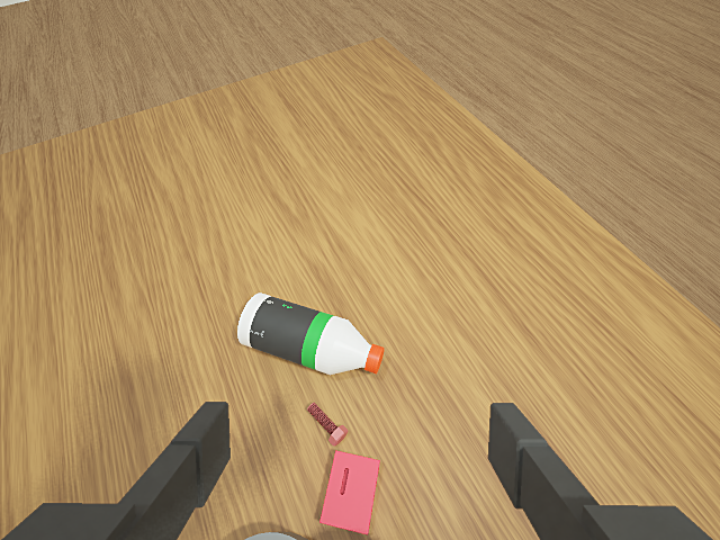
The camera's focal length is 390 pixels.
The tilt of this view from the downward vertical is 34°.
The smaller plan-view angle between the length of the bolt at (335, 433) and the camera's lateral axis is 44°.
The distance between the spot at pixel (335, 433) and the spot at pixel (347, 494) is 5.6 cm.
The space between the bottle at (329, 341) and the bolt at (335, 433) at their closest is 3.3 cm.
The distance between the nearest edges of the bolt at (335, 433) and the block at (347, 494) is 0.6 cm.
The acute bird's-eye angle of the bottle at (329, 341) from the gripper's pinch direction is 20°.
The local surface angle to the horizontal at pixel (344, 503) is 0°.
